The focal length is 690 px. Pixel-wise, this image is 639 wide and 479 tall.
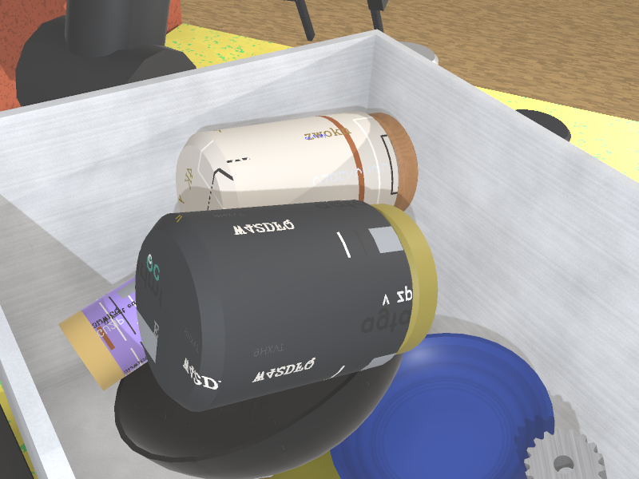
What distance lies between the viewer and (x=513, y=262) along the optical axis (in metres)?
0.43

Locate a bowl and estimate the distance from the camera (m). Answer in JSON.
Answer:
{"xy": [451, 416], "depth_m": 0.415}

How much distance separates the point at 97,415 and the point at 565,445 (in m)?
0.31

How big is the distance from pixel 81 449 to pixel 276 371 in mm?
258

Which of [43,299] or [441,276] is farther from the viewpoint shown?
[441,276]

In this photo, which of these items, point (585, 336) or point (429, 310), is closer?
point (429, 310)

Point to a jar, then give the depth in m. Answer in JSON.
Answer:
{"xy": [279, 297], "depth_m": 0.254}

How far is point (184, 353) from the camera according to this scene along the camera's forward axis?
0.26m

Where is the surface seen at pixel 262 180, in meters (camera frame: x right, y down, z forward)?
(-0.030, -0.031, 0.357)

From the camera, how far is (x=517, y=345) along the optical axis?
45.8 centimetres

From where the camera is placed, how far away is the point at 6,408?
0.48m

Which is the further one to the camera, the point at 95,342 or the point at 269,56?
the point at 269,56

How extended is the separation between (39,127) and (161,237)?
159mm

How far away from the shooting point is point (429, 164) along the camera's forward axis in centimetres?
47.5

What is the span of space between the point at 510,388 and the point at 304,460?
138mm

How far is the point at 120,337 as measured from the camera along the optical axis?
1.316 feet

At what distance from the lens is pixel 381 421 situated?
42.5cm

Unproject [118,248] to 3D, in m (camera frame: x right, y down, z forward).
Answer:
(-0.134, 0.006, 0.457)

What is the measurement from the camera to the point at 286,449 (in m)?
0.33
